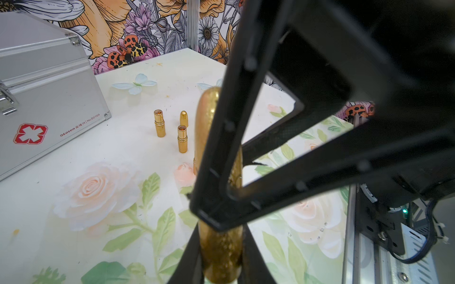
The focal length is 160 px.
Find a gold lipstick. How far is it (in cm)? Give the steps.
Position in the image: (160, 127)
Opposite edges: (158, 109), (161, 137)
Size in pixels = sqrt((161 - 158)**2 + (137 - 109)**2) = 28 px
Physical size ~ 5.9 cm
Depth = focal length * physical size / size in pixels = 160 * 5.9 / 28 = 33.7 cm
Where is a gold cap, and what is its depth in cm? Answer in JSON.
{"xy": [184, 115], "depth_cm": 37.0}
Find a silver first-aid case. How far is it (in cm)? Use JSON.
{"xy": [52, 104], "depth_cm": 26.9}
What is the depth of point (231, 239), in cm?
6.4
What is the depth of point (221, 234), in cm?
6.3
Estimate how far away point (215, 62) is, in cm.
67.0
